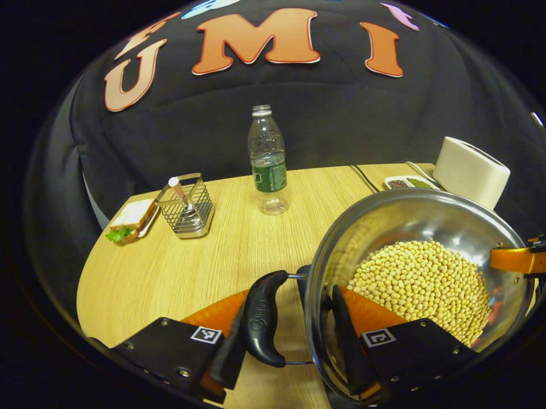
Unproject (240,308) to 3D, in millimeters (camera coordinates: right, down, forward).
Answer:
(-24, 79, 102)

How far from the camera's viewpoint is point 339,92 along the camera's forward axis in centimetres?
37.2

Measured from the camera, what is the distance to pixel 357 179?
0.408 m

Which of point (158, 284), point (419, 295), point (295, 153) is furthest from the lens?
point (295, 153)

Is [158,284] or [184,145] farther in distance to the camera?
[184,145]

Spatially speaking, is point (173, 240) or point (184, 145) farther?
point (184, 145)

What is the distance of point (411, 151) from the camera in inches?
18.33

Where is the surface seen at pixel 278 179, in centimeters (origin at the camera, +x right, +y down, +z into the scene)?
(1.0, -4.9, 31.2)

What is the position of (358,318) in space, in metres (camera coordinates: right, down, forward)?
(0.049, 0.078, 0.079)

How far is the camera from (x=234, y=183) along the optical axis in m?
0.470

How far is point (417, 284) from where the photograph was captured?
0.448ft

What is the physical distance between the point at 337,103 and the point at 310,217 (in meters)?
0.359

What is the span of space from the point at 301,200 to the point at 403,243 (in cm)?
22.5

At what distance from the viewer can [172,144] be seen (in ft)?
1.671

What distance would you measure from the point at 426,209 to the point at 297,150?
0.406m

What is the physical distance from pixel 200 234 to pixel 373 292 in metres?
0.293

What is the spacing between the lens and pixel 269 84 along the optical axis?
383 mm

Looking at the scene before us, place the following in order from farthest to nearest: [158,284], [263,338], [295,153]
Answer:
[295,153] > [158,284] > [263,338]

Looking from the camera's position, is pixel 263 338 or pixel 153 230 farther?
pixel 153 230

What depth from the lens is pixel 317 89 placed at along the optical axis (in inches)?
14.73

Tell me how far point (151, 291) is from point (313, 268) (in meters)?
0.289

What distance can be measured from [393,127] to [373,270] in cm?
51.2

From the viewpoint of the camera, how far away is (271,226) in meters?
0.319
